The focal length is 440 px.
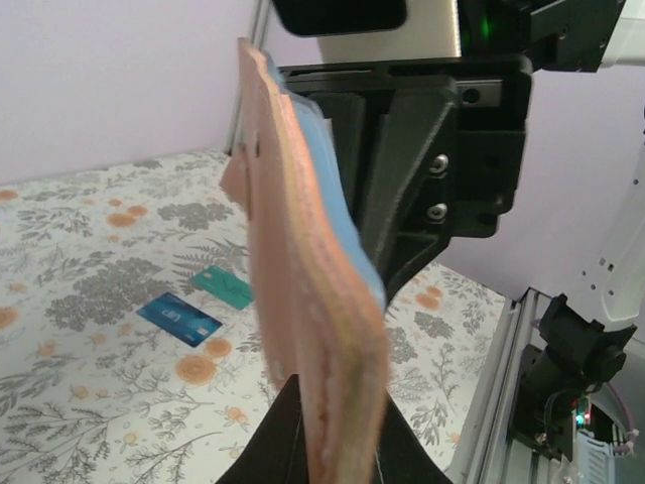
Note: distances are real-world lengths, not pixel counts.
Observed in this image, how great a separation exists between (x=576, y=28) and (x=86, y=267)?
0.546 meters

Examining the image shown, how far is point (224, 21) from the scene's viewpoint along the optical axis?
2.797ft

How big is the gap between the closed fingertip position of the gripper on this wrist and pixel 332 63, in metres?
0.127

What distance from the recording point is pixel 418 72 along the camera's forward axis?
0.510 ft

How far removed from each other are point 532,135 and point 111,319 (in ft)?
2.317

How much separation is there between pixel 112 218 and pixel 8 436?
36.0cm

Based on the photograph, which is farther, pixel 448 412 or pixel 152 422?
pixel 448 412

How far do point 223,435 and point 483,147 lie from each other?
34.9 cm

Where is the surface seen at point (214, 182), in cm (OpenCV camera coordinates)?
(-21.2, -11.7, 85.5)

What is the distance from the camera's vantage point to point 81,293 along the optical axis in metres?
0.497

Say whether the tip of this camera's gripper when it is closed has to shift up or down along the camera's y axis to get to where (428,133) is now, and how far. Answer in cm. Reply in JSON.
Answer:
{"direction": "up", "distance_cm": 6.7}

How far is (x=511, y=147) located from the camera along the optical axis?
162 millimetres

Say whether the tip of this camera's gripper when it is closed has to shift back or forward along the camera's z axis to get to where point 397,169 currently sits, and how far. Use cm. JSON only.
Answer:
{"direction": "forward", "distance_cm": 3.5}

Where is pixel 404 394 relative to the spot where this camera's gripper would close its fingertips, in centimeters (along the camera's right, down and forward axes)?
(9.3, 14.3, 41.0)

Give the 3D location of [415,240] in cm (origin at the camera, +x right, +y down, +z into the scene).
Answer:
(3.5, -0.1, 16.2)

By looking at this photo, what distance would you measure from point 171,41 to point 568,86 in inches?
26.83

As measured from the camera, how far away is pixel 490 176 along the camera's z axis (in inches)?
6.65

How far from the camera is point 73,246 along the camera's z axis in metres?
0.566

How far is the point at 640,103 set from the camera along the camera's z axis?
664mm

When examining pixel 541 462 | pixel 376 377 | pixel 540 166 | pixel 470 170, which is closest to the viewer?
pixel 376 377

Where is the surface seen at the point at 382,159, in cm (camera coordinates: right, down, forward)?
(1.8, -2.5, 13.3)

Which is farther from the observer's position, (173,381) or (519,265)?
(519,265)

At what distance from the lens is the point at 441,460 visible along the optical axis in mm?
441

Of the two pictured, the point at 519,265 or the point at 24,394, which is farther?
the point at 519,265

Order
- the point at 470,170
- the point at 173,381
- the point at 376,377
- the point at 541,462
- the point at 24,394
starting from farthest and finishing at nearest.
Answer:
the point at 541,462 > the point at 173,381 > the point at 24,394 > the point at 470,170 > the point at 376,377

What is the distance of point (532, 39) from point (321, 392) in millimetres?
204

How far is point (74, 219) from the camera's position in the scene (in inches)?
24.31
